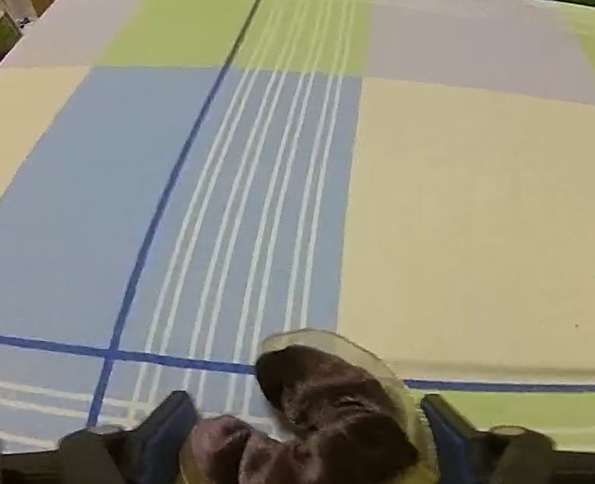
So how far away from us is the spot at pixel <197, 421> in this picture? Tell me briefly. 5.5 inches.
What's the distance from my viewpoint to the spot at pixel <84, 180>? Answer in a sentence. It's 9.2 inches away.
What's the depth to the spot at pixel <37, 11>? Tell me briefly. Maybe 31.2 inches.
does the camera sit more than 7 inches from the spot at pixel <300, 217>
Write 1 for yes and 0 for no. 1
How far is the spot at pixel <513, 343> from where the picture was taken? Tell me briefly. Roughly 7.3 inches.
What's the depth to the spot at pixel <406, 101>? Tell me briefly. Roughly 10.9 inches.
The spot at pixel <421, 57> — depth? Tell me briefly. 12.1 inches or so.
I'd like to know the distance between the spot at pixel <421, 57> and the spot at pixel <513, 343>. Tell me briefly. Estimated: 7.3 inches.
